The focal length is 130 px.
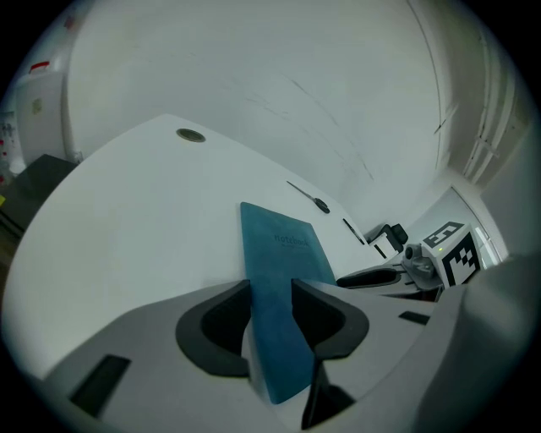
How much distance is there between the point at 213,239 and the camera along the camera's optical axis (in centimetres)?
12.7

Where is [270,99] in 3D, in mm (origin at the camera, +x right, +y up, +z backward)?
(6, 488, -416)

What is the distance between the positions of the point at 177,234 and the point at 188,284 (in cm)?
4.8

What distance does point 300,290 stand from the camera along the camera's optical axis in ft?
0.307

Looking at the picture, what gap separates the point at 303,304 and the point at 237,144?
1.356 ft

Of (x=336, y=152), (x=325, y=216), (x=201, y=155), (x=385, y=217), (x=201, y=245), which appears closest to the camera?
(x=201, y=245)

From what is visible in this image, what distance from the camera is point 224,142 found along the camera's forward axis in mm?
310

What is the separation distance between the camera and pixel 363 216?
130.3 cm

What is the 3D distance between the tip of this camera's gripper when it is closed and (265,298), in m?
0.033

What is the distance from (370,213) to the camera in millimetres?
1310

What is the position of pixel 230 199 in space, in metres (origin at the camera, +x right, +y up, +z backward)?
(-0.058, 0.027, -0.182)

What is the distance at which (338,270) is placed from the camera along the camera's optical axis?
0.232 meters

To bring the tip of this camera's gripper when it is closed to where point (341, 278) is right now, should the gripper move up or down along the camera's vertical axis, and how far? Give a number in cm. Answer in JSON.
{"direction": "down", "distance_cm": 4.4}

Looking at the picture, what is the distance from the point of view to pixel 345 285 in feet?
0.550

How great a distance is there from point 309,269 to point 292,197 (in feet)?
0.663

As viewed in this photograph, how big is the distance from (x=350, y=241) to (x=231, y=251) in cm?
41.5

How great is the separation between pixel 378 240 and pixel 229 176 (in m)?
1.173

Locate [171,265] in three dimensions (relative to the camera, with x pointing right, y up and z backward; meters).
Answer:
(-0.081, -0.040, -0.086)

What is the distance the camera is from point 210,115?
40.9 cm

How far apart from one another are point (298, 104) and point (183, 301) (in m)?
0.695

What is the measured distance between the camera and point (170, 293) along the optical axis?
7.3 centimetres

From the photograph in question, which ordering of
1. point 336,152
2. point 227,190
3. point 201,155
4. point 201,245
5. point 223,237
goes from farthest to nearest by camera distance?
point 336,152 > point 201,155 > point 227,190 > point 223,237 > point 201,245

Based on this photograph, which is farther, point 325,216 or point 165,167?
point 325,216

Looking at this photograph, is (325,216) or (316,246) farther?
(325,216)

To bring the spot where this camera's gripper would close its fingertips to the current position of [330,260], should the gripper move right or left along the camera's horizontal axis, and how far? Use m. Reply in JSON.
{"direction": "right", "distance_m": 0.113}

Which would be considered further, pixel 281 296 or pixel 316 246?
pixel 316 246

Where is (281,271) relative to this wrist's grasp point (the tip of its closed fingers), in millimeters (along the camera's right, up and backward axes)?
(5, -9, -31)
